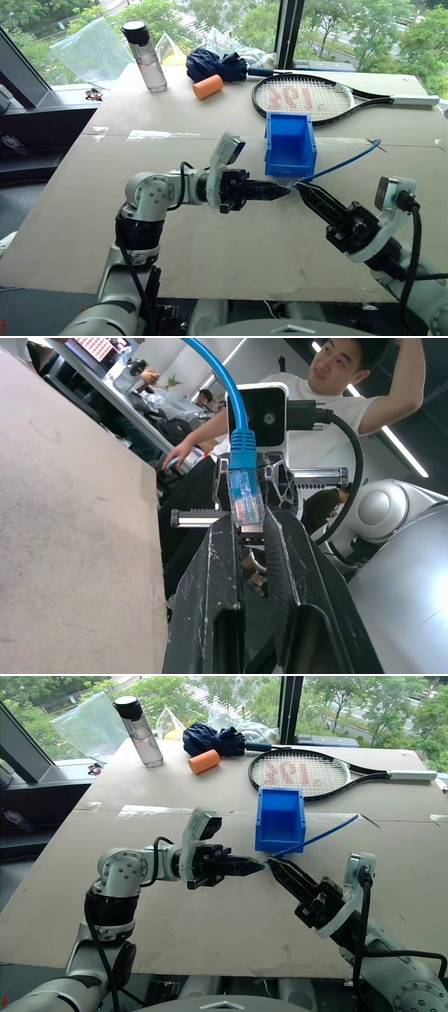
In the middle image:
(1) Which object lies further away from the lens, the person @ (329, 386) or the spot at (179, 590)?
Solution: The person @ (329, 386) lies farther out.
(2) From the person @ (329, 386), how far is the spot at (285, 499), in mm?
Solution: Roughly 988mm.
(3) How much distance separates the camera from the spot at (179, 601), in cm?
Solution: Depth: 6.3cm.
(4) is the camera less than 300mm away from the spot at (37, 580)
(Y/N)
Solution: Y
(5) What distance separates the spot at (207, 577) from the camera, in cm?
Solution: It's about 6.5cm away.
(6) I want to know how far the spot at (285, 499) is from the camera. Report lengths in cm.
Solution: Around 14.0cm.
